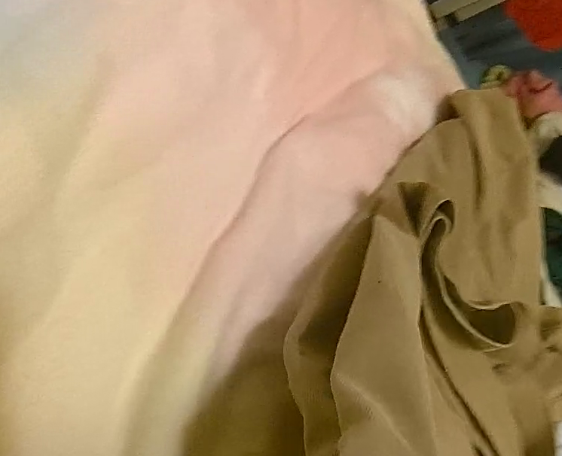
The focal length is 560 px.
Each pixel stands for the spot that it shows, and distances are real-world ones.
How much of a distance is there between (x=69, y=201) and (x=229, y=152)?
0.261ft

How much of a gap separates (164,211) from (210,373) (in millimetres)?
55

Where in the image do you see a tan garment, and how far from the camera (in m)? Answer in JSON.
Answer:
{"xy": [453, 306], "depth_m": 0.270}

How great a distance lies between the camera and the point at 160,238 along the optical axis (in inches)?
7.07

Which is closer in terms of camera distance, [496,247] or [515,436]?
[515,436]

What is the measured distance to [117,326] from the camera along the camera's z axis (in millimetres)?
155

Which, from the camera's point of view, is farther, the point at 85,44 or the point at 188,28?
the point at 188,28

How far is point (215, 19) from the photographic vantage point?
0.235 metres

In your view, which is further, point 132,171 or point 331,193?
point 331,193

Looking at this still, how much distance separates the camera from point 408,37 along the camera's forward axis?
410mm

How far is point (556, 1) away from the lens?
37.75 inches

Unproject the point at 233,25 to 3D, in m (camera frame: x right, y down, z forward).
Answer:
(-0.025, -0.093, 0.245)

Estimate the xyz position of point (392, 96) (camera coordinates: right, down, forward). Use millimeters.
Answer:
(68, -87, 353)

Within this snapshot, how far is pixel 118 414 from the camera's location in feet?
0.470

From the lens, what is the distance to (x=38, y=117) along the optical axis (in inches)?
6.10

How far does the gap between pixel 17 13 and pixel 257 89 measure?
0.119 meters

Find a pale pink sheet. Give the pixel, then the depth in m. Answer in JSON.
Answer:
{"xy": [69, 126], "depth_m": 0.164}

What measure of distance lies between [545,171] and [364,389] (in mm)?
1085

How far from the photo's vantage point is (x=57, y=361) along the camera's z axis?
13.6 centimetres
